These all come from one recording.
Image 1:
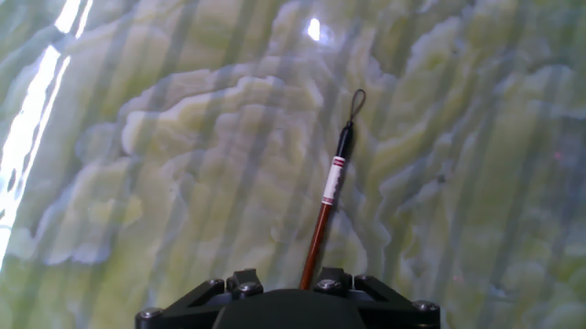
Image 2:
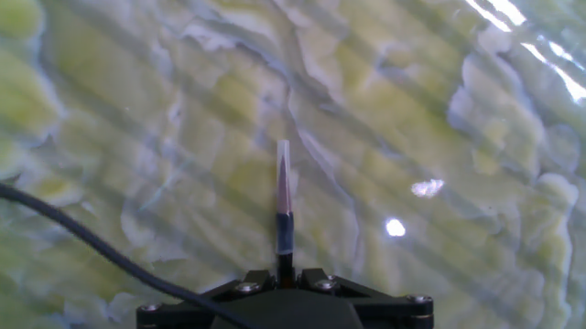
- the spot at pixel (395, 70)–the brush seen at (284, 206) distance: 11 cm.
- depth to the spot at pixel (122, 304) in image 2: 26 cm.
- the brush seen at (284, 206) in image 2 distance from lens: 26 cm.
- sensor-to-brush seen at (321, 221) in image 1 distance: 30 cm.
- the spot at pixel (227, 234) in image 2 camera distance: 26 cm.
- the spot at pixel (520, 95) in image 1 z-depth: 31 cm.
